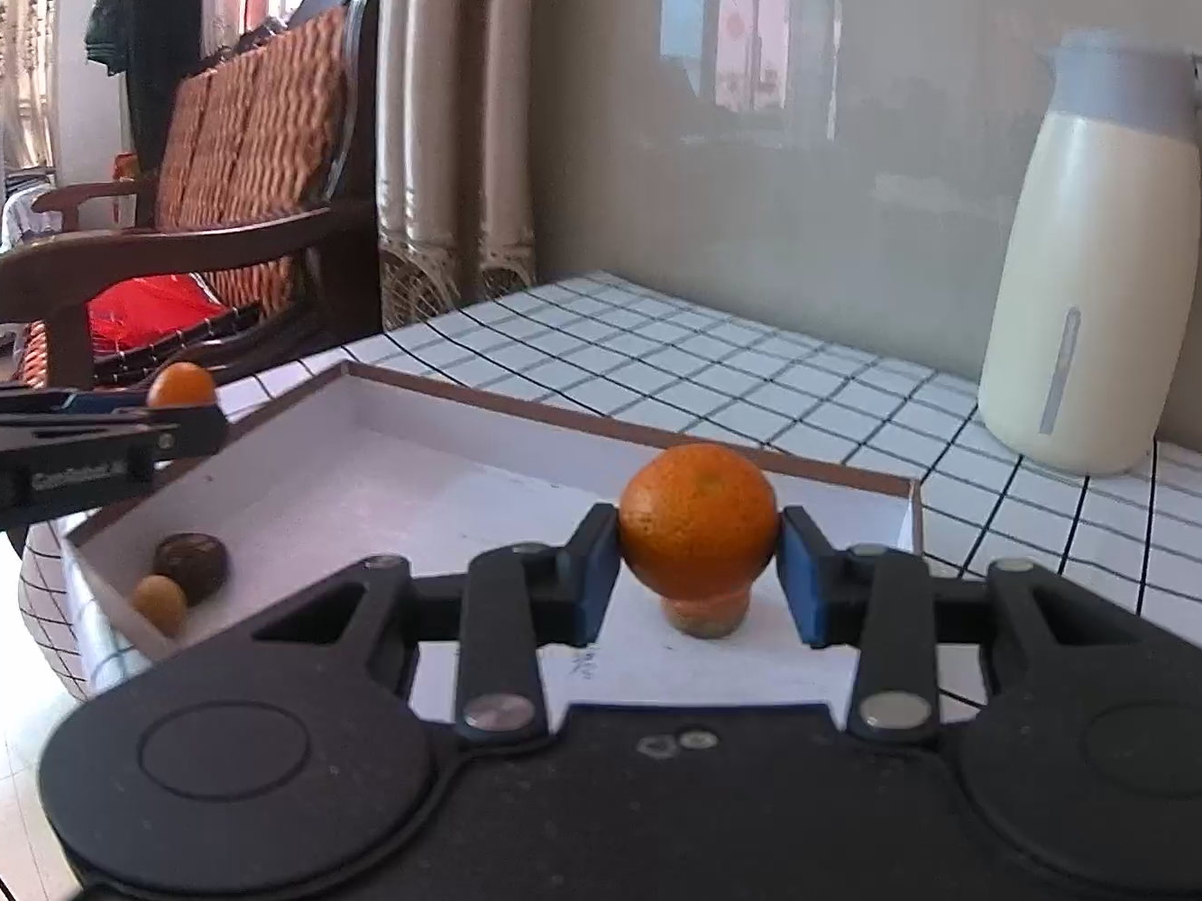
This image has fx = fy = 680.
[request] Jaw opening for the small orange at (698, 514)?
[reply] 1.1 in
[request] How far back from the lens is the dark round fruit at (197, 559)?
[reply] 8.9 in
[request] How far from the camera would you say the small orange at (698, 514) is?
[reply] 4.5 in
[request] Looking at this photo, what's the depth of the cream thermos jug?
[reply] 13.2 in
